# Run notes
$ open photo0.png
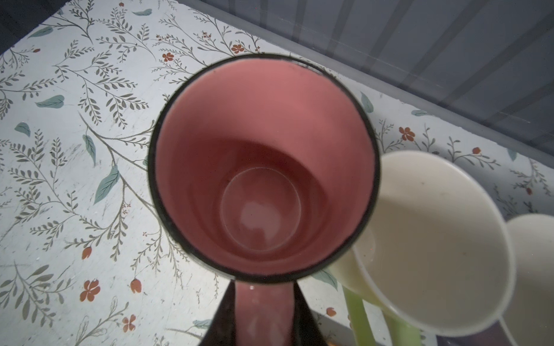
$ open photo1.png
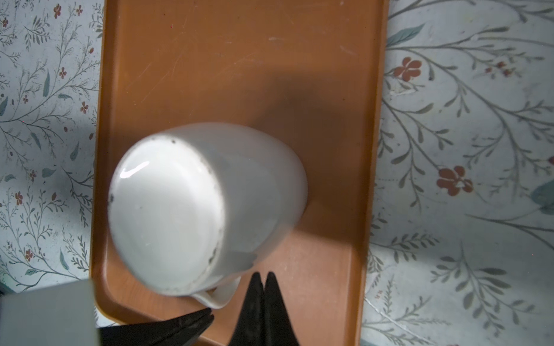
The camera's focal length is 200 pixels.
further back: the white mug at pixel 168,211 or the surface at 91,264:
The surface at 91,264.
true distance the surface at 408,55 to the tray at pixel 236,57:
130 mm.
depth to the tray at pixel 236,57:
171 mm.
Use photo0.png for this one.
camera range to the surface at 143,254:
180 mm.
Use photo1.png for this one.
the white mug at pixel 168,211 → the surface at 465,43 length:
194 mm.
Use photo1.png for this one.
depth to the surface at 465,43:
135 mm.
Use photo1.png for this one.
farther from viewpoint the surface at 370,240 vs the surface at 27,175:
The surface at 27,175.
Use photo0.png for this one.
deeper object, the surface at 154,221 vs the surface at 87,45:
The surface at 87,45.
